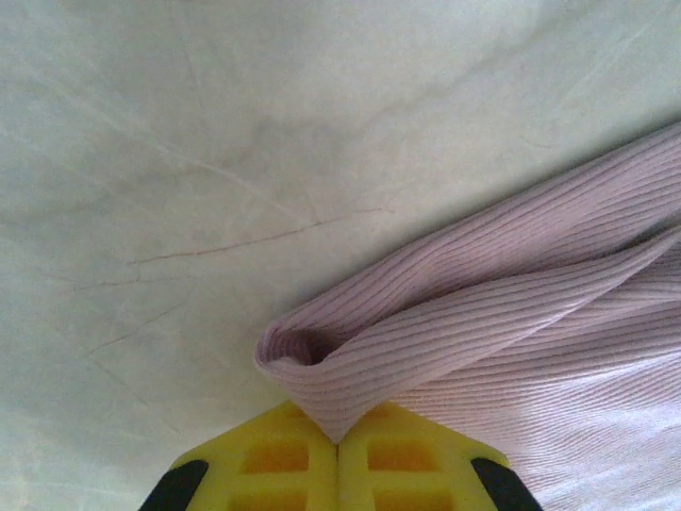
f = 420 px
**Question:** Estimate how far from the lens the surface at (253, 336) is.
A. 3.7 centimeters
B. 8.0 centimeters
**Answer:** B.

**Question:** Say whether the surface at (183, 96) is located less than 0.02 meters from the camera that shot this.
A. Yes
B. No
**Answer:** B.

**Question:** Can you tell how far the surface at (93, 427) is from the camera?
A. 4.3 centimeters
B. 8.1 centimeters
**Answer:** B.

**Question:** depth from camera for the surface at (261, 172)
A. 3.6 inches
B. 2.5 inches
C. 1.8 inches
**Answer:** B.

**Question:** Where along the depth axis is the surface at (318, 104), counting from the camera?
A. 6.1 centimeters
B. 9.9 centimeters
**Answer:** A.

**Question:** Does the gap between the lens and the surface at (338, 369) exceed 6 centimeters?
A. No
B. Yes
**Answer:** B.

